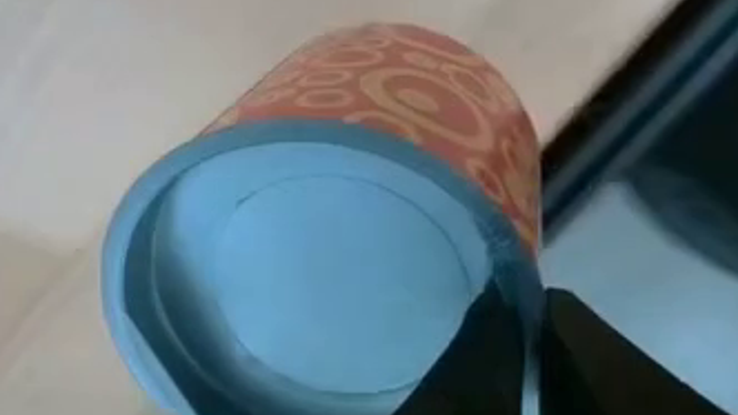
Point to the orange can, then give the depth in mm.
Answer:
(330, 287), 116 mm

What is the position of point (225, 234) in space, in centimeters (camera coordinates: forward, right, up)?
(11.5, -2.2, -0.4)

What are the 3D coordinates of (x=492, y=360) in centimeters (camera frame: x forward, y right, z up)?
(8.0, 1.4, -1.7)

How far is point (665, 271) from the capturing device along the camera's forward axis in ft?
0.872

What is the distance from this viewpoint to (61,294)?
22.4 cm

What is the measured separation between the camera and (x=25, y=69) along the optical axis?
0.610 feet

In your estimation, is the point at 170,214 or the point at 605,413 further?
the point at 170,214

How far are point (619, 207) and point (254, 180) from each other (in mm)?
168

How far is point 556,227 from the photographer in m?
0.243

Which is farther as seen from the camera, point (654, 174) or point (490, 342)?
point (654, 174)

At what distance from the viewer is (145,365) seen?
4.52 inches

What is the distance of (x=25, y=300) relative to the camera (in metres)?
0.223

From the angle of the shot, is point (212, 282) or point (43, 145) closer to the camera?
point (212, 282)

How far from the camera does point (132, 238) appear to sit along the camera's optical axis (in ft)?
0.358

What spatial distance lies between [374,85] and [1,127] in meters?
0.128

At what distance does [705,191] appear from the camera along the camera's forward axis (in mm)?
244

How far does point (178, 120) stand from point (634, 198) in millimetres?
150
